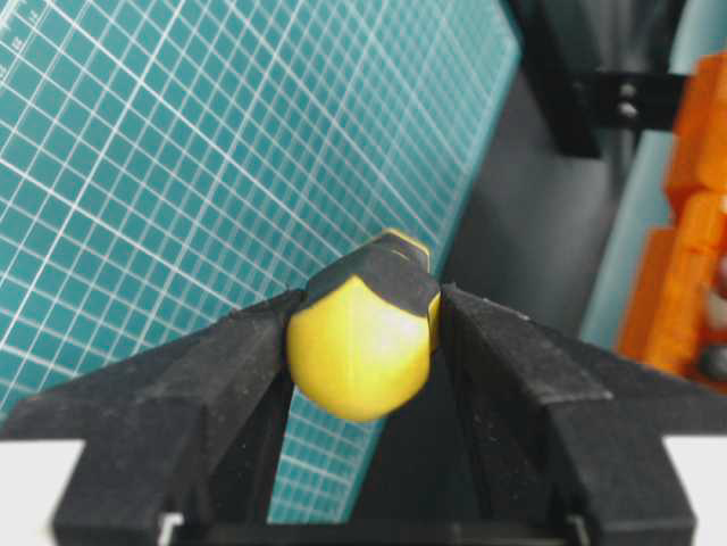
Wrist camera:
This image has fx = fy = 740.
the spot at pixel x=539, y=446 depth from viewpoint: 9.3 cm
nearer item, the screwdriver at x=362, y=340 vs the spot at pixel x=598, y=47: the screwdriver at x=362, y=340
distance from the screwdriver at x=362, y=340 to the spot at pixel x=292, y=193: 18.9 cm
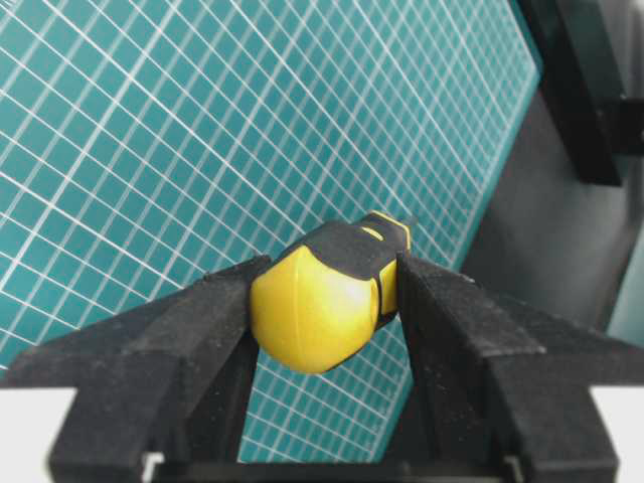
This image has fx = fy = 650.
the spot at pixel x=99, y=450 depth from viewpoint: 7.7 cm
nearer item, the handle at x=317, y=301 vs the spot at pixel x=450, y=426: the spot at pixel x=450, y=426
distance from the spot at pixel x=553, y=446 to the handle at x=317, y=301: 6.6 cm
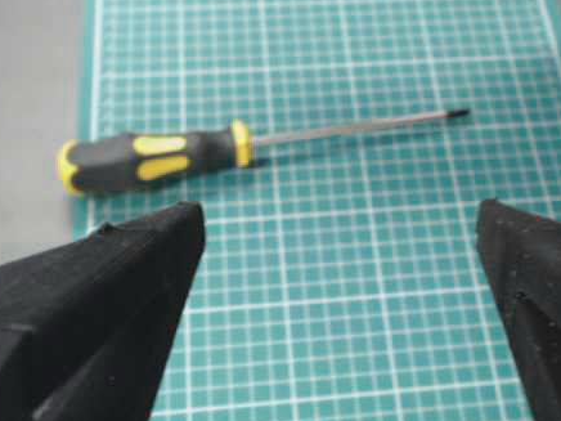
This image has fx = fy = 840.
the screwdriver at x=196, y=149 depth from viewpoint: 42.1 cm
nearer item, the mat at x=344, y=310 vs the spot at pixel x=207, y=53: the mat at x=344, y=310
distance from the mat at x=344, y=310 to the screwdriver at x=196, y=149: 10.9 cm
